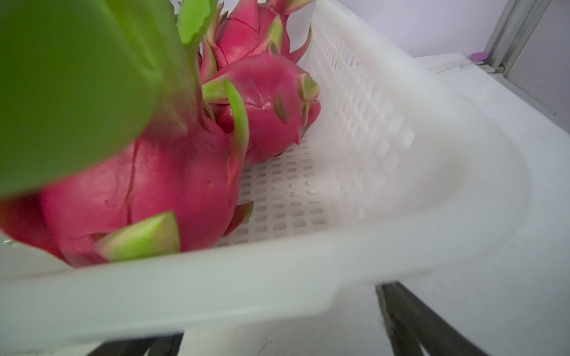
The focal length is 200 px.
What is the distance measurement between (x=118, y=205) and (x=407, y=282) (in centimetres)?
15.7

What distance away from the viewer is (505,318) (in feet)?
0.367

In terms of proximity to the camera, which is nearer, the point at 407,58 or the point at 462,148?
the point at 462,148

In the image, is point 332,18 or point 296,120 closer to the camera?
point 296,120

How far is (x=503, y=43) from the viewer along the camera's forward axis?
1.004 feet

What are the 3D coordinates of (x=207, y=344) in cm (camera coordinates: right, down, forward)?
(-4.5, 9.7, 12.1)

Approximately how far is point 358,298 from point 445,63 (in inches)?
14.08

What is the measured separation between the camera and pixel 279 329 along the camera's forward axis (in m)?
0.121

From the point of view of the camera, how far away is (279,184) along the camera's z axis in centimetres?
19.3

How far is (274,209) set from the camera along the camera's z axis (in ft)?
0.577

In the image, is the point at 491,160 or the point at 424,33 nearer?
the point at 491,160

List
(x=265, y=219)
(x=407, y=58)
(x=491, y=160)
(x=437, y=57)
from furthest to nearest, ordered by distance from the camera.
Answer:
(x=437, y=57) → (x=265, y=219) → (x=407, y=58) → (x=491, y=160)

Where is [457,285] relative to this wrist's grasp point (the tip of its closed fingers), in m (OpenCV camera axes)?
(0.109, 0.014, 0.029)

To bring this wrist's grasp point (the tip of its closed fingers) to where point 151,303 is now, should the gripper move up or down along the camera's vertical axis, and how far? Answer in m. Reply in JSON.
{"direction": "up", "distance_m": 0.022}

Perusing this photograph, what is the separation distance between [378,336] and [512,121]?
253 mm

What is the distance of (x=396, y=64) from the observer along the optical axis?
10.1 cm

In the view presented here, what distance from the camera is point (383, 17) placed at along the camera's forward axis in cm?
31.4

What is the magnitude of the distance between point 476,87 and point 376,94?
25.3 cm

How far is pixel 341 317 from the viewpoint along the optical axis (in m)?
0.119

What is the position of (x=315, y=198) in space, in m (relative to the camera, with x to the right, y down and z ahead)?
(0.030, 0.021, 0.177)

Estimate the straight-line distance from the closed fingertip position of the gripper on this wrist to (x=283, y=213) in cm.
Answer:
8.0

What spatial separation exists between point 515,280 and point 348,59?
170 mm

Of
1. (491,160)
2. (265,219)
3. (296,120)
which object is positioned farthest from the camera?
(265,219)

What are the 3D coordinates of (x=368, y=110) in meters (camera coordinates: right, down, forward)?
(0.052, -0.035, 0.120)

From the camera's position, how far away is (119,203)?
0.061 meters

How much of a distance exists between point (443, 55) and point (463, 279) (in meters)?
0.346

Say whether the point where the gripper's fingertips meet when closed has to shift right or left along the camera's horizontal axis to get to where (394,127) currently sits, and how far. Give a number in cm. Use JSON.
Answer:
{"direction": "right", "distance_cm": 5.4}
